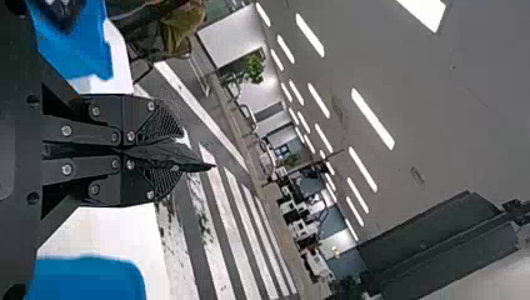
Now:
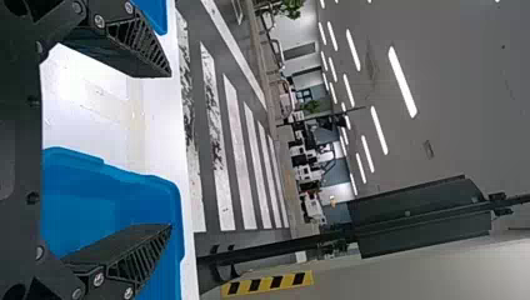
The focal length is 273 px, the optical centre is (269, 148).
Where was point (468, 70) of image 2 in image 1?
[429, 94]
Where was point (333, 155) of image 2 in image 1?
[324, 204]
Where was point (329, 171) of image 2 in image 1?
[324, 222]
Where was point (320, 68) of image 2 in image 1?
[291, 123]
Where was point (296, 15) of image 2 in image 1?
[259, 80]
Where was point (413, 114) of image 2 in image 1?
[391, 146]
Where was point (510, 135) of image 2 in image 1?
[490, 145]
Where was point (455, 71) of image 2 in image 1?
[418, 98]
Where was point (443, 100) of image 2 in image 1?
[415, 126]
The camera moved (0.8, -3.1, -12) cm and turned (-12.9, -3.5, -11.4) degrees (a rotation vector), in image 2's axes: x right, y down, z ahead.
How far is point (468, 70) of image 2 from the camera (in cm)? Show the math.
In image 1: (429, 94)
Lens distortion: small
Corrected for the turn = (429, 94) rotated by (12.9, 3.5, 11.4) degrees = (478, 62)
Disparity in x = 478 - 468 = 10 px
Pixels from centre = 478 - 269 = 209 px
Depth = (focal length * move right - pixels from centre * move ahead) / disparity = (273 * 0.8 - 209 * (-12)) / 10 = (218.4 - (-2508)) / 10 = 2726.4 / 10 = 272.6 cm
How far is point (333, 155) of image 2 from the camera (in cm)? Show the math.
In image 1: (324, 204)
Lens distortion: small
Corrected for the turn = (324, 204) rotated by (12.9, 3.5, 11.4) degrees = (334, 154)
Disparity in x = 334 - 333 = 1 px, too small to triangulate
Estimated depth ≈ 948.3 cm
